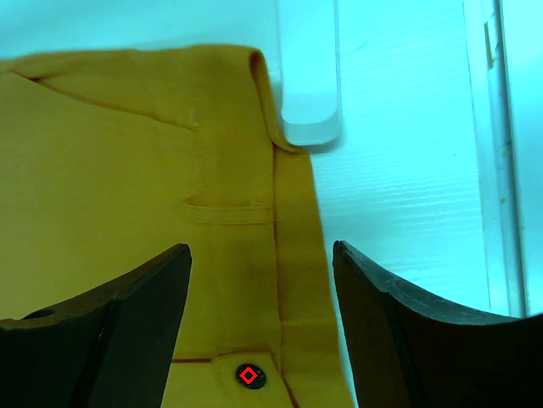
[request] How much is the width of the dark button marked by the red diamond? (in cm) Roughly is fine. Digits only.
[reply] 2
